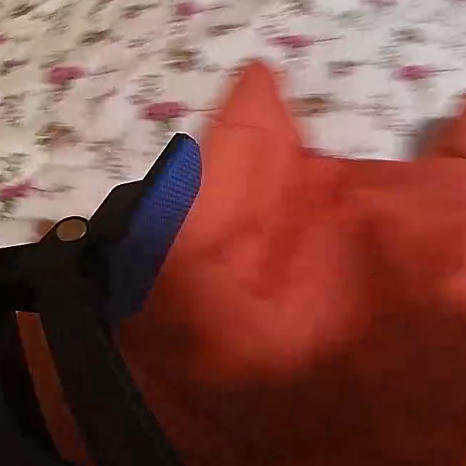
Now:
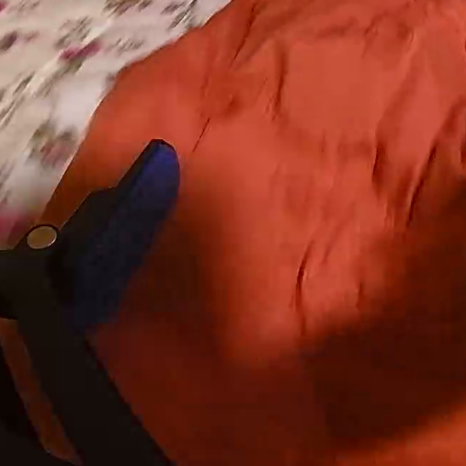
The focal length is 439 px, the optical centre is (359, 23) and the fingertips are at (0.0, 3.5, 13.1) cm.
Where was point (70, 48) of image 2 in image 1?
[7, 186]
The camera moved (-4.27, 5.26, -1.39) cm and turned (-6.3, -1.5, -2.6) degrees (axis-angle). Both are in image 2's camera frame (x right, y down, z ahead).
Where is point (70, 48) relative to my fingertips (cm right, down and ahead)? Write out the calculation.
Match in image 1: (7, 186)
Lens distortion: too large to triangulate
Estimated depth: about 21.5 cm
Right of the camera: about -16.8 cm
Down from the camera: about 1.5 cm
Offset = (right, down, depth) - fingertips = (-16.8, 1.5, 21.5) - (0.0, 3.5, 13.1) = (-16.8, -2.0, 8.4) cm
Would the fingertips close on that exact spot? no
